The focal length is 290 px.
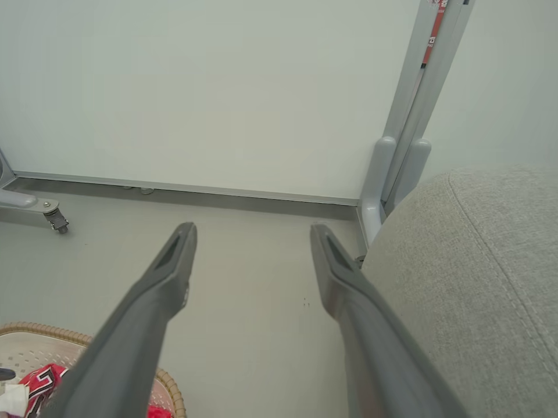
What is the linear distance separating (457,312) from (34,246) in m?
0.790

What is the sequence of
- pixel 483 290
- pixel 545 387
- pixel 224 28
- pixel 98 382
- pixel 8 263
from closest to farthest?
pixel 98 382, pixel 545 387, pixel 483 290, pixel 224 28, pixel 8 263

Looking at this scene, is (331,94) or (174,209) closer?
(331,94)

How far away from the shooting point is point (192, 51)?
1.660ft

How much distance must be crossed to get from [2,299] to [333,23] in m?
0.800

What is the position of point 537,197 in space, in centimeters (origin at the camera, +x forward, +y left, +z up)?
(24.8, -20.7, 0.9)

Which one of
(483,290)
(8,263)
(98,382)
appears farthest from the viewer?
(8,263)

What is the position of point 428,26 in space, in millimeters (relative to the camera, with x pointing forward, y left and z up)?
(482, -242, 296)

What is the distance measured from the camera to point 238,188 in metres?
0.685

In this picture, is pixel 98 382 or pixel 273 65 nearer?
pixel 98 382

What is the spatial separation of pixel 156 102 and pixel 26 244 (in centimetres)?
45.9

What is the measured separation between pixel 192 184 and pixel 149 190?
0.609 ft

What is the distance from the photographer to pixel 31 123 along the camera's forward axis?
0.599 m

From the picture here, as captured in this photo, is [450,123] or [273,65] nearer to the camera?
[273,65]

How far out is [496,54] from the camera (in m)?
0.499

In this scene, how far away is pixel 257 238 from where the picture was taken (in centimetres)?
66.7

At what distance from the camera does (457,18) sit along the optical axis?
18.59 inches

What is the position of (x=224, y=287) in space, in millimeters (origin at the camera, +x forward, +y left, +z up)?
(553, 107, -156)

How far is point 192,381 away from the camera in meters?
0.417

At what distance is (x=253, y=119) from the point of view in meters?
0.580

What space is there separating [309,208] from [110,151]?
518 millimetres

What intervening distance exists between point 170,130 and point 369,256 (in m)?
0.475

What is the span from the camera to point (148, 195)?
0.767 metres
